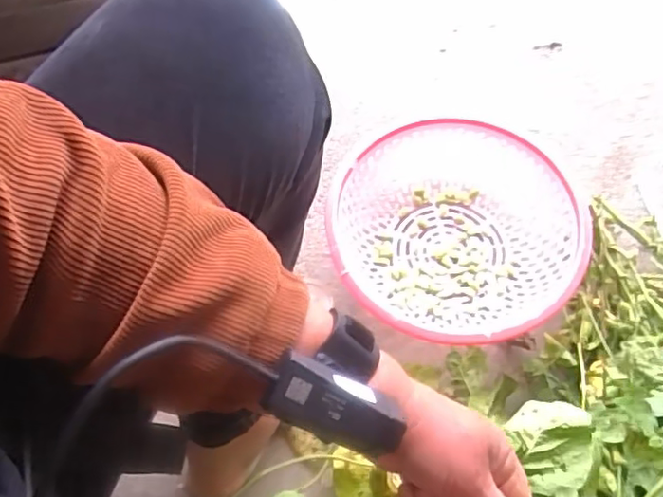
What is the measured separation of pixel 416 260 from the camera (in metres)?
0.74

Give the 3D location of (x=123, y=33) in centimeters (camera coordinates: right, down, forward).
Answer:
(-12.7, -13.1, 37.3)

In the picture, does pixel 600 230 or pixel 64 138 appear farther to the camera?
pixel 600 230

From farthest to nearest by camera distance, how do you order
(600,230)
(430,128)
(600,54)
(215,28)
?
(600,54) → (430,128) → (600,230) → (215,28)

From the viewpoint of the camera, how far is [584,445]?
527 millimetres

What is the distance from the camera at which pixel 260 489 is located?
2.096 ft

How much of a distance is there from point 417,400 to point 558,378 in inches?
13.04

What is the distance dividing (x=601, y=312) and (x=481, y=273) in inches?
5.56

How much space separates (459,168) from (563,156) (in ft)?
0.55

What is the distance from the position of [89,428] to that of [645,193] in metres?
0.71

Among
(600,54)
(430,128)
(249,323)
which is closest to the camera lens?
(249,323)

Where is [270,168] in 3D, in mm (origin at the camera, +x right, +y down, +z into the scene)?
(-39, -52, 393)

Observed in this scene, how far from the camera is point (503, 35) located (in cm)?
93.1

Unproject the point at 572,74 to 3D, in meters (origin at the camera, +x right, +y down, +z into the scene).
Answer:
(0.347, -0.250, 0.876)

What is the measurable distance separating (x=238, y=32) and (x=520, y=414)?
0.41m

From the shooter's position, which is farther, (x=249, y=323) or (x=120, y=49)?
(x=120, y=49)

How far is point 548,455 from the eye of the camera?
52.8 centimetres

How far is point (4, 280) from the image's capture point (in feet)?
0.86

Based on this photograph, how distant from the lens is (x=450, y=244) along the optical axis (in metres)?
0.75

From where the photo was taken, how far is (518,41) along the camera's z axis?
2.996 feet

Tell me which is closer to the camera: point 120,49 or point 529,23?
point 120,49

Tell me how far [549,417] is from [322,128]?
331 mm

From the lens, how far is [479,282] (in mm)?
722
